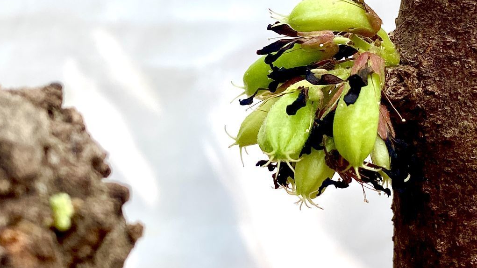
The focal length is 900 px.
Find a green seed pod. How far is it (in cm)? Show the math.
Location: (332, 16)
Endpoints: (291, 12), (379, 20)
Size in pixels = sqrt((379 - 291)**2 + (20 - 12)**2) = 88 px
True size ~ 1.8 cm
Depth = focal length * true size / size in pixels = 900 * 1.8 / 88 = 18.4 cm
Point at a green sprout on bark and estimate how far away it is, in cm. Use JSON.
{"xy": [322, 95], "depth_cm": 18.3}
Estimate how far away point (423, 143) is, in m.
0.194
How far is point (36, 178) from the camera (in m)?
0.146
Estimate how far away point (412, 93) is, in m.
0.192
